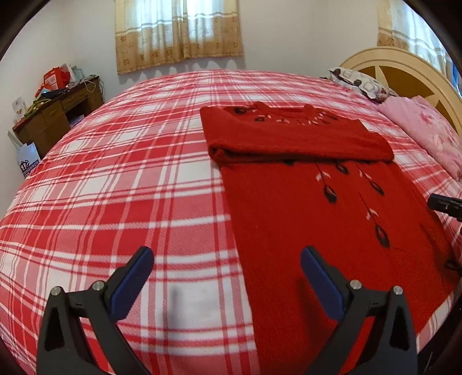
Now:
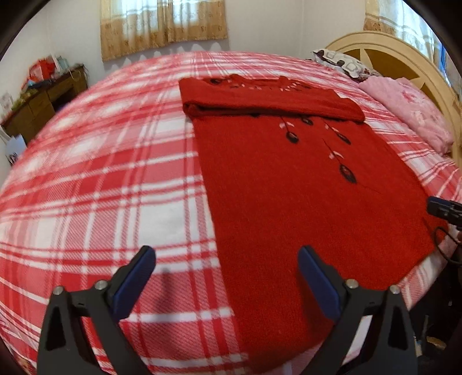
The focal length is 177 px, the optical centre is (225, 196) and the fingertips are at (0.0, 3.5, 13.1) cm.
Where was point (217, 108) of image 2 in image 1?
[248, 154]
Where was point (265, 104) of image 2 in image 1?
[299, 148]
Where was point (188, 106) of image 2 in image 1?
[215, 150]
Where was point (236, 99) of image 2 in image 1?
[266, 140]
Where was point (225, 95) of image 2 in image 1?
[255, 134]
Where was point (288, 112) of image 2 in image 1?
[323, 158]
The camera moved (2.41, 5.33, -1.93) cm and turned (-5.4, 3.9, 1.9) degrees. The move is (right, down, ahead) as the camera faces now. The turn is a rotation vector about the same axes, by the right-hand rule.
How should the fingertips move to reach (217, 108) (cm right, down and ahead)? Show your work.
Same point in image 1: (248, 154)
Lens distortion: too large to triangulate
Depth by eye ≈ 23.9 cm
Right of the camera ≈ -1.2 cm
Down from the camera ≈ -13.1 cm
Offset = (right, down, depth) − fingertips = (-1.2, -13.1, 23.9) − (0.0, 3.5, 13.1) = (-1.2, -16.6, 10.8) cm
Is that point where the fingertips would close? no
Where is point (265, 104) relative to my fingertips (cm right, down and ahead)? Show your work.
Same point in image 1: (299, 148)
Lens distortion: too large to triangulate
Depth by eye ≈ 24.6 cm
Right of the camera ≈ 6.3 cm
Down from the camera ≈ -14.6 cm
Offset = (right, down, depth) − fingertips = (6.3, -14.6, 24.6) − (0.0, 3.5, 13.1) = (6.3, -18.1, 11.5) cm
Is that point where the fingertips would close? no
